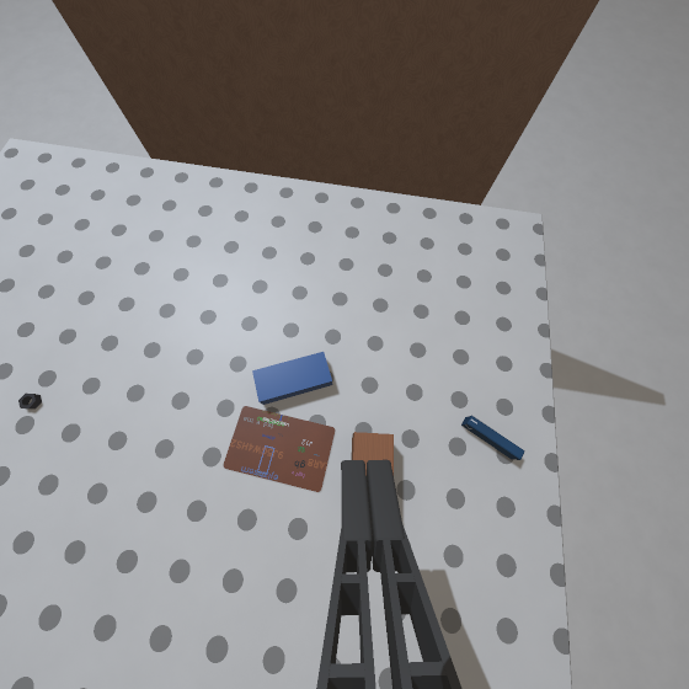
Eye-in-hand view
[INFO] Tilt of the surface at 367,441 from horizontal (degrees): 0
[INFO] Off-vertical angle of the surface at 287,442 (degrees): 90
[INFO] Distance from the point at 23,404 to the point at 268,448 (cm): 22
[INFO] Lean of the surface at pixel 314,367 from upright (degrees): 90
